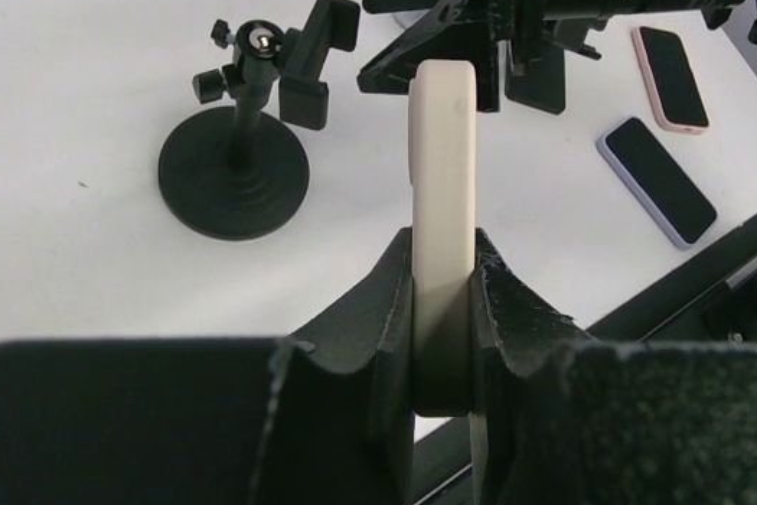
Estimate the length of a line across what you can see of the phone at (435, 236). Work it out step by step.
Actual span ≈ 1.2 cm
Edge pixels: (413, 236), (473, 236)
Apparent span = 473 - 413 = 60 px
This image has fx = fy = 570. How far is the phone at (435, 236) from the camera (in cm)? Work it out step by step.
Depth = focal length * actual span / apparent span = 570 * 1.2 / 60 = 11.4 cm
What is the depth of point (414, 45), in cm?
28.2
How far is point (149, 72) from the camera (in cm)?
45.4
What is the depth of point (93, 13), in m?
0.456
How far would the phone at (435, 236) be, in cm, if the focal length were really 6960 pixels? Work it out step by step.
Depth = focal length * actual span / apparent span = 6960 * 1.2 / 60 = 139.2 cm
